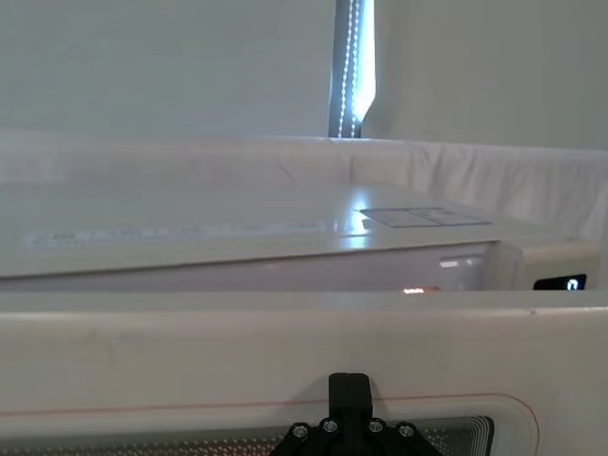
sensor-to-surface at [421, 54] distance:
82 cm
the surface at [438, 19] observed depth:
80 cm
camera-to-surface at [163, 452] distance:
17 cm
